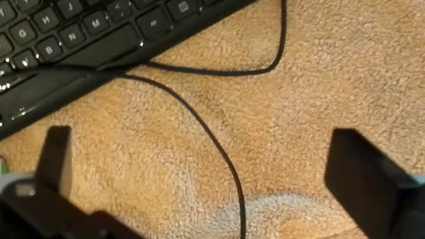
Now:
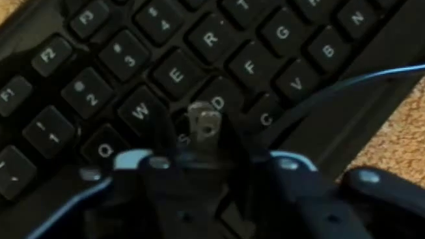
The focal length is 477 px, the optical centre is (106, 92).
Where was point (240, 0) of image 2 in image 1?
[0, 10]
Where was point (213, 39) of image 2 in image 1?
out of view
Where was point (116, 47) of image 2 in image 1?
out of view
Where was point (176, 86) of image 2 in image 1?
out of view
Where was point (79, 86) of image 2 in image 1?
out of view
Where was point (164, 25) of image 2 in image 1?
out of view
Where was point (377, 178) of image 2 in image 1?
on the gripper
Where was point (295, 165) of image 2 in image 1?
on the gripper
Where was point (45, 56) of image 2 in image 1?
out of view
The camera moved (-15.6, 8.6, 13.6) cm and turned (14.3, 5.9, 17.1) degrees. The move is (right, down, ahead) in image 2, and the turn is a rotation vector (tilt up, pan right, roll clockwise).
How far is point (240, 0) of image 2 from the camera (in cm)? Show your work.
In image 1: (0, 10)
Lens distortion: small
With the camera's turn undone = (0, 10) rotated by (-14.3, -5.9, -17.1) degrees = (-54, 171)
Parallax in x = -54 − 240 = -294 px
Pixels from centre = -54 − 106 = -160 px
Depth = (focal length × move right − pixels from centre × move ahead) / parallax = (477 × (-15.6) − (-160) × 13.6) / (-294) = (-7441.2 − (-2176)) / (-294) = -5265.2 / (-294) = 17.9 cm
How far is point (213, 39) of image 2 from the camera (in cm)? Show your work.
In image 1: out of view, so can't triangulate
Depth by eye ≈ 17.6 cm
